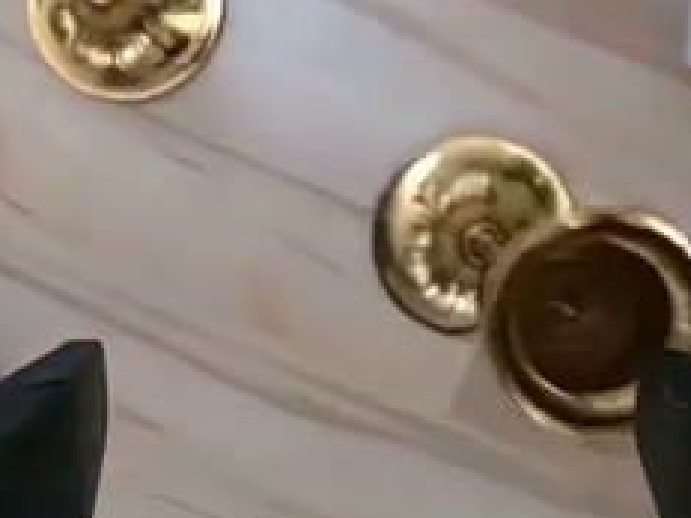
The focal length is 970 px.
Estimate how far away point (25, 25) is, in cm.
32.5
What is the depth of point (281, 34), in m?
0.315
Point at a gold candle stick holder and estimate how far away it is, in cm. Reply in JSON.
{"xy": [585, 290], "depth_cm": 30.5}
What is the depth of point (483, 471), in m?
0.311
